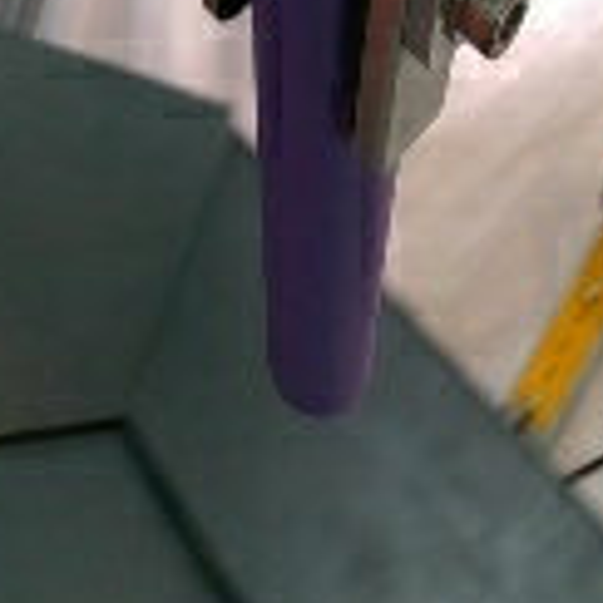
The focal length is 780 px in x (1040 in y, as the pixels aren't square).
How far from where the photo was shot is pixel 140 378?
0.592m

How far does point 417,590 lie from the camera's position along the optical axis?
1.679ft

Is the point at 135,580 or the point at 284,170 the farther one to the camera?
the point at 135,580

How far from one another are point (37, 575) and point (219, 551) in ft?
0.421

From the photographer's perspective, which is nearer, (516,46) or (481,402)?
(481,402)

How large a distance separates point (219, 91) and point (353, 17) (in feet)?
2.394

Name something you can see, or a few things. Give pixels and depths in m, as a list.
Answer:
- smooth purple cylinder [323, 160]: 0.151 m

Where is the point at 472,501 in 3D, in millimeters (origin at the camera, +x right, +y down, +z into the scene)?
(114, 100, 536)

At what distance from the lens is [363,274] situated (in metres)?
0.181

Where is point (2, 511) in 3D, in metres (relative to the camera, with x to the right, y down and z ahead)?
(-0.179, 0.094, 0.465)

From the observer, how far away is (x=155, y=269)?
0.612 metres

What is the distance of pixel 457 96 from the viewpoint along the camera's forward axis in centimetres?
65.8

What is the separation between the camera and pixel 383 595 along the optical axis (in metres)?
0.512

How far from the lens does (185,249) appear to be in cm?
64.1

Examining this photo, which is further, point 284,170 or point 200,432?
point 200,432

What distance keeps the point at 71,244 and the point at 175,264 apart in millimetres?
104

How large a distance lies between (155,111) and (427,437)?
286mm

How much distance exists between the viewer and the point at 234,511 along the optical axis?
54.2 centimetres
